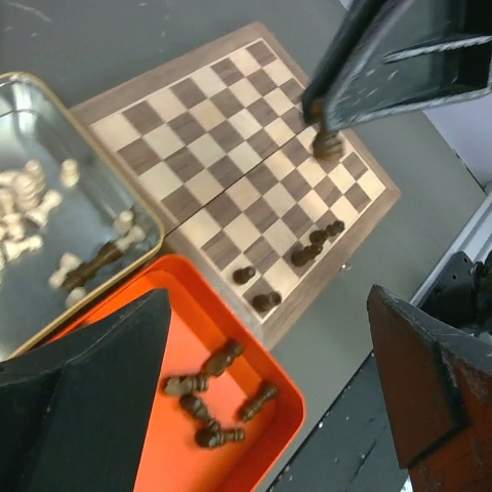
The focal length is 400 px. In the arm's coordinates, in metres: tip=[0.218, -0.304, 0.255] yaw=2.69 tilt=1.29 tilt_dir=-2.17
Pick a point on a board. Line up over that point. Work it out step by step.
Board: pixel (212, 135)
Where the gripper would land: (148, 359)
Error right in the image ~ 0.034 m
Error up in the image ~ 0.225 m
Image right, in the arm's axes = (cos(yaw), sin(yaw)) = (cos(2.69), sin(2.69)) = (-0.900, 0.436)
Image up, in the arm's axes = (-sin(yaw), cos(yaw)) = (-0.436, -0.900)
Move = error right * image right + error up * image up = 0.034 * (-0.900, 0.436) + 0.225 * (-0.436, -0.900) = (-0.129, -0.188) m
New position = tip + move = (0.218, -0.304) + (-0.129, -0.188) = (0.089, -0.492) m
Distance to move = sqrt((-0.129)**2 + (-0.188)**2) = 0.228 m
Lined up before moving (within 0.02 m)? 0.228 >= 0.02, so no
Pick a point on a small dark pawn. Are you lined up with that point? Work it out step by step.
Small dark pawn: pixel (262, 302)
Where the gripper would land: (148, 359)
Error right in the image ~ 0.092 m
Error up in the image ~ 0.053 m
Image right, in the arm's axes = (cos(yaw), sin(yaw)) = (cos(2.69), sin(2.69)) = (-0.900, 0.436)
Image up, in the arm's axes = (-sin(yaw), cos(yaw)) = (-0.436, -0.900)
Move = error right * image right + error up * image up = 0.092 * (-0.900, 0.436) + 0.053 * (-0.436, -0.900) = (-0.106, -0.008) m
New position = tip + move = (0.218, -0.304) + (-0.106, -0.008) = (0.112, -0.312) m
Distance to move = sqrt((-0.106)**2 + (-0.008)**2) = 0.106 m
Lined up (within 0.02 m)? 0.106 >= 0.02, so no
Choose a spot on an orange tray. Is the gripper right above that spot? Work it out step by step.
Orange tray: pixel (173, 465)
Where the gripper would land: (148, 359)
Error right in the image ~ 0.031 m
Error up in the image ~ -0.083 m
Image right, in the arm's axes = (cos(yaw), sin(yaw)) = (cos(2.69), sin(2.69)) = (-0.900, 0.436)
Image up, in the arm's axes = (-sin(yaw), cos(yaw)) = (-0.436, -0.900)
Move = error right * image right + error up * image up = 0.031 * (-0.900, 0.436) + (-0.083) * (-0.436, -0.900) = (0.008, 0.088) m
New position = tip + move = (0.218, -0.304) + (0.008, 0.088) = (0.226, -0.216) m
Distance to move = sqrt(0.008**2 + 0.088**2) = 0.088 m
Lined up (within 0.02 m)? 0.088 >= 0.02, so no
